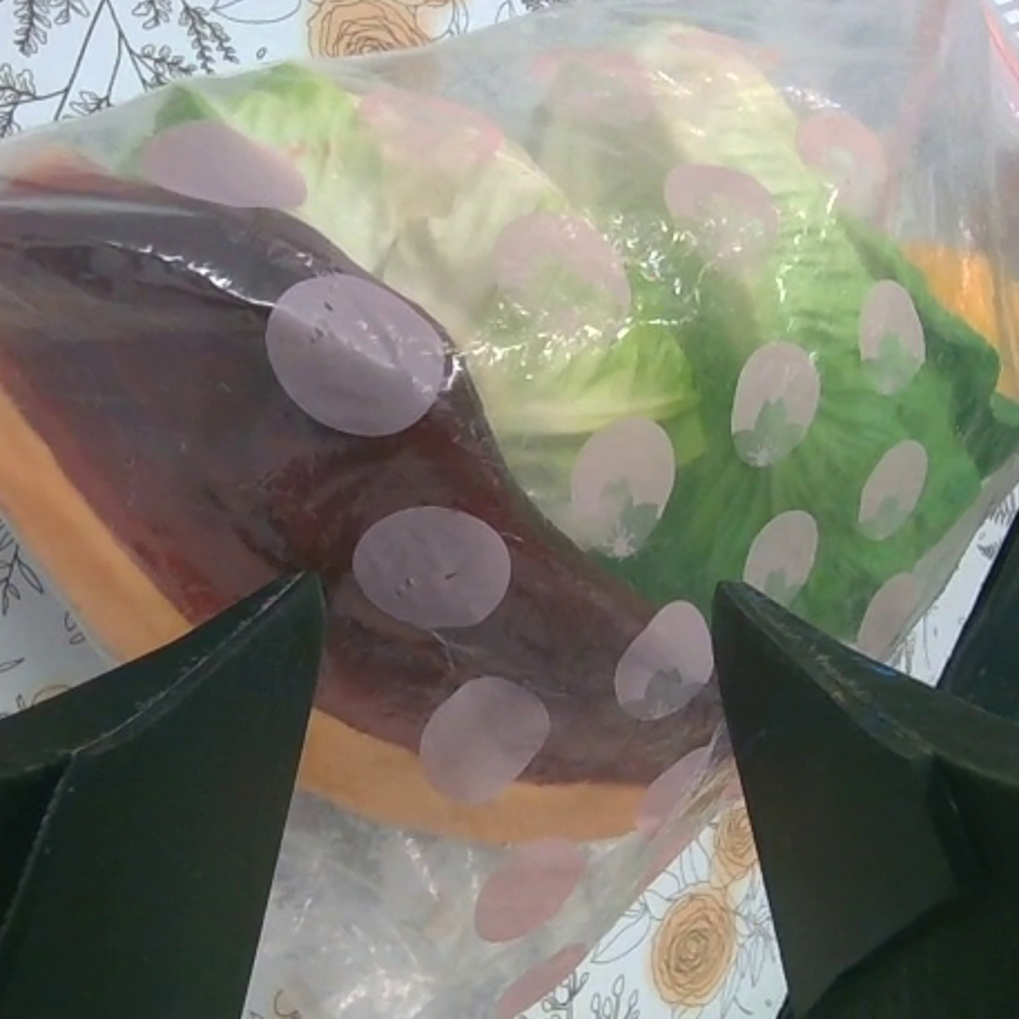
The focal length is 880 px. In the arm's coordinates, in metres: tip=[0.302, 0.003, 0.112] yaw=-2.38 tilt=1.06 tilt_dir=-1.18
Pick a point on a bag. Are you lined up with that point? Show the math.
Bag: pixel (542, 326)
Where the gripper would land, going straight down: (510, 597)
Offset right in the picture ≈ 0.000 m
Offset up in the picture ≈ 0.045 m
Picture right, in the arm's axes = (cos(yaw), sin(yaw)) = (cos(-2.38), sin(-2.38)) = (-0.724, -0.690)
Picture up, in the arm's axes = (-sin(yaw), cos(yaw)) = (0.690, -0.724)
Move = offset right × picture right + offset up × picture up = 0.000 × (-0.724, -0.690) + 0.045 × (0.690, -0.724) = (0.031, -0.033) m
Target = tip + move = (0.302, 0.003) + (0.031, -0.033) = (0.333, -0.030) m
Length of the move = √(0.031² + (-0.033)²) = 0.045 m
Lined up (within 0.02 m)? 0.045 ≥ 0.02, so no
